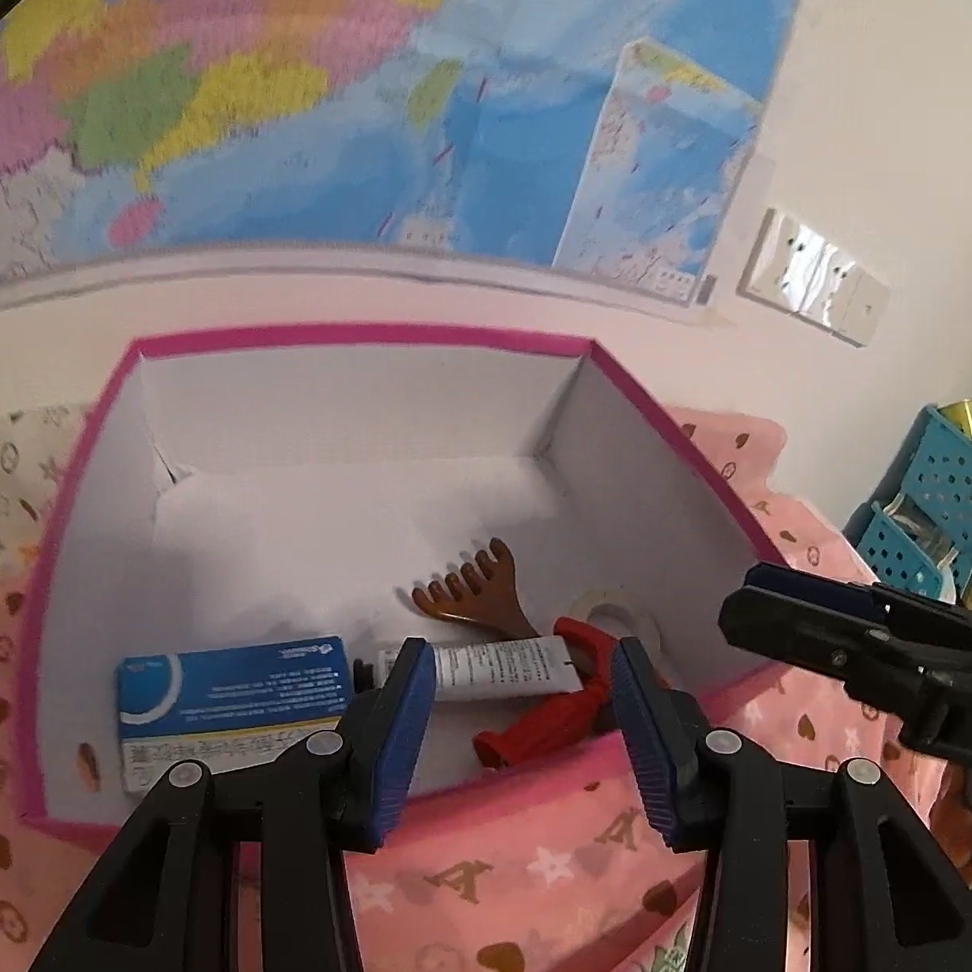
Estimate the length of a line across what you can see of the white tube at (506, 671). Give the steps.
Actual size ≈ 2.4 cm
Edges: (504, 642), (508, 696)
Size in pixels = sqrt((508 - 504)^2 + (696 - 642)^2) = 54 px
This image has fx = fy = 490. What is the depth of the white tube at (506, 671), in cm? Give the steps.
Depth = focal length * actual size / size in pixels = 490 * 2.4 / 54 = 21.8 cm
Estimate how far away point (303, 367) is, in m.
0.243
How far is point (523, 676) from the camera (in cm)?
20.1
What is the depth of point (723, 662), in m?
0.227
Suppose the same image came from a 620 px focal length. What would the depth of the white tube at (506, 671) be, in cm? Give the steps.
Depth = focal length * actual size / size in pixels = 620 * 2.4 / 54 = 27.6 cm
